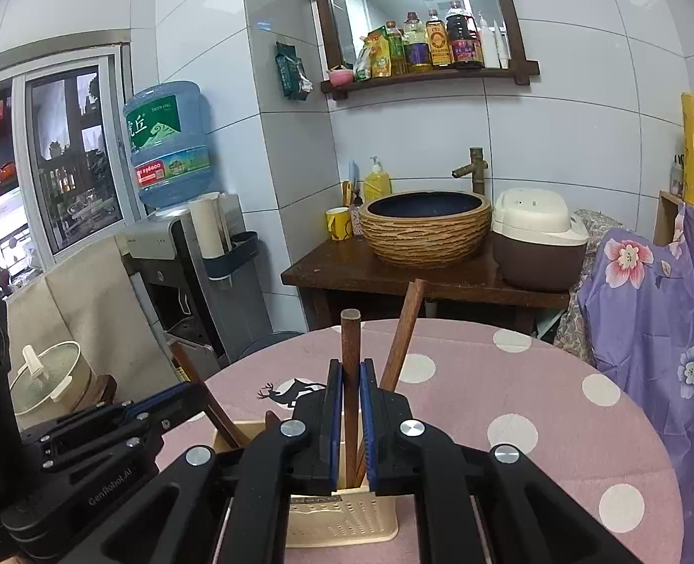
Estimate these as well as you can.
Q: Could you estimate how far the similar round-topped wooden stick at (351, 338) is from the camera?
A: 5.0 inches.
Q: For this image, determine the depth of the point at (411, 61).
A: 31.3 inches.
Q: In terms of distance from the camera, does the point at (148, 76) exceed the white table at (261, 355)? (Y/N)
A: I don't see a white table.
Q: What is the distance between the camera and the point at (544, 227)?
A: 20.2 inches.
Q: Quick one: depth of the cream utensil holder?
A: 7.7 inches.
